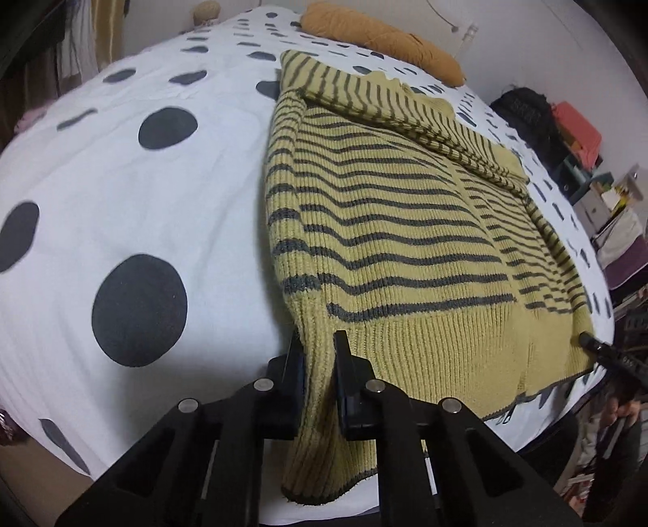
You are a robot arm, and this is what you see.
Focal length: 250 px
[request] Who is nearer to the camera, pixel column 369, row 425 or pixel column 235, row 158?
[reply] The closer one is pixel column 369, row 425.
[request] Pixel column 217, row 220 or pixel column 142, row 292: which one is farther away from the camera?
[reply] Pixel column 217, row 220.
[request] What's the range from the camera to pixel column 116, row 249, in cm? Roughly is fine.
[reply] Depth: 11 cm.
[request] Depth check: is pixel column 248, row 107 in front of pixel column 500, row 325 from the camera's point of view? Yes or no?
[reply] no
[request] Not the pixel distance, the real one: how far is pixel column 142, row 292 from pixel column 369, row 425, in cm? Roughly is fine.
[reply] That's roughly 12 cm.
